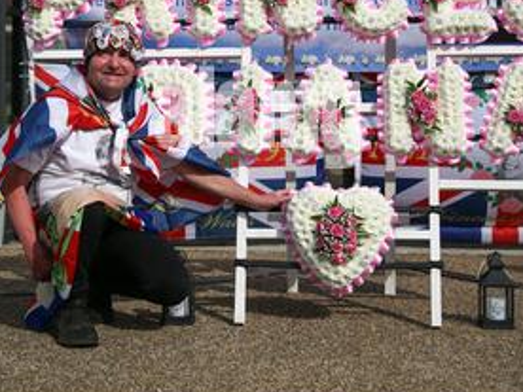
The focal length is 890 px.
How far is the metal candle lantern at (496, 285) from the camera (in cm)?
402.0
